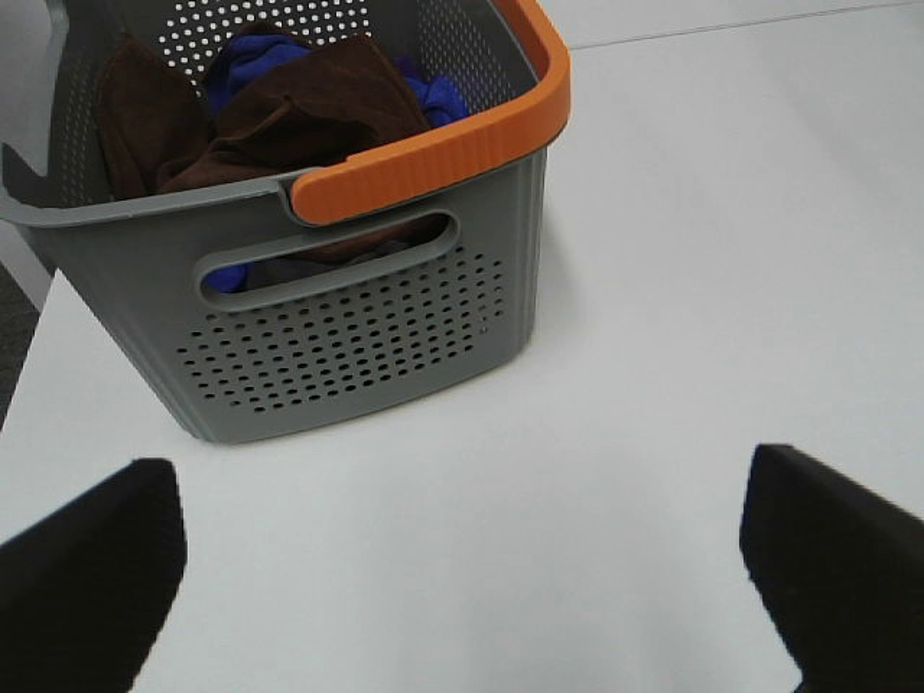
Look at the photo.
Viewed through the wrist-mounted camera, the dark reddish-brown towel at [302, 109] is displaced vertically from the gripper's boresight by 1.3 in up.
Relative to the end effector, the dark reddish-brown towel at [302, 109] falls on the left.
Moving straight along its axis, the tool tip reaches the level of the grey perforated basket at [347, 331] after 9.4 in.
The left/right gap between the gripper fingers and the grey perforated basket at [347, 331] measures 2.1 in left.
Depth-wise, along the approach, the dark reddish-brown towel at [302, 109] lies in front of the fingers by 14.6 in.
